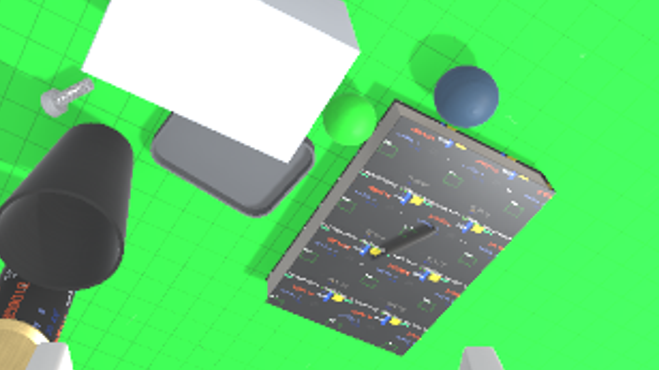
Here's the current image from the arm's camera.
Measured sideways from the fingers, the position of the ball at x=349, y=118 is 56 millimeters to the right.
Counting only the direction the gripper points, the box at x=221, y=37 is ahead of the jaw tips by 237 millimeters.
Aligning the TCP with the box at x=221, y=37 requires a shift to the left.
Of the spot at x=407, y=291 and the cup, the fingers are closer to the cup.
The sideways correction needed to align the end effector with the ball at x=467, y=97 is 130 millimeters to the right.
